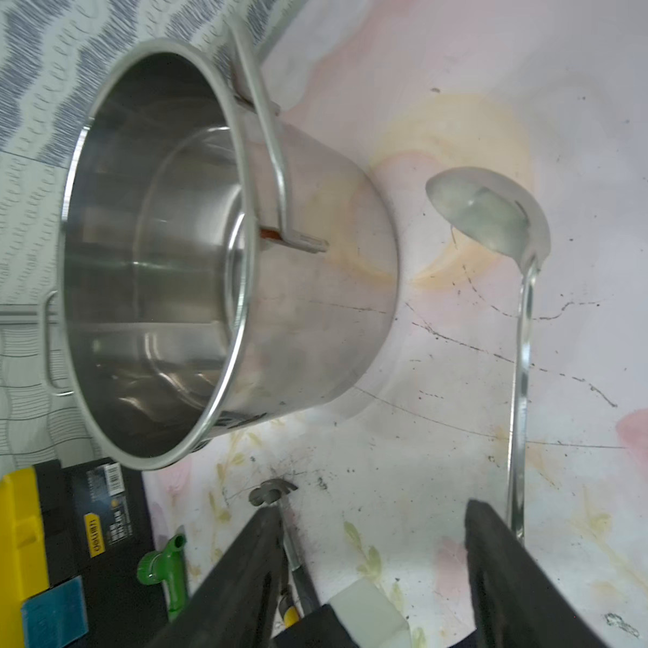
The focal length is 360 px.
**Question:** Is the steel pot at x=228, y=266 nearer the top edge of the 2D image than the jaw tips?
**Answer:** yes

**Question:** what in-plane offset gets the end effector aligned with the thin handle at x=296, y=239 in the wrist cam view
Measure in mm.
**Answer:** left by 42 / up by 33

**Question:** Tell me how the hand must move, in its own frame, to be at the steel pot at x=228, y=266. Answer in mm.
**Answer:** left by 176 / down by 60 / forward by 360

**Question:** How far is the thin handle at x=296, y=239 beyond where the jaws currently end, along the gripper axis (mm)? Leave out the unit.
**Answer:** 136

